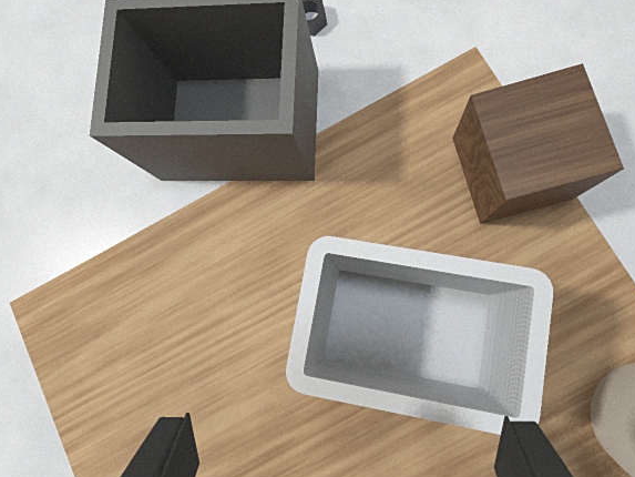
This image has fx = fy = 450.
Operator: Could you estimate how far the bin near 421,334 is from the camera (centimeters)?
Robot: 24.1 cm
Operator: Could you estimate how far the nut near 317,8 is from the camera (centimeters)?
Robot: 27.9 cm
Operator: Could you estimate how far the cube near 534,143 is from the camera (centimeters)?
Robot: 20.1 cm
Operator: Could you estimate how far the spot at 544,192 is from the camera (centimeters)?
Robot: 20.2 cm
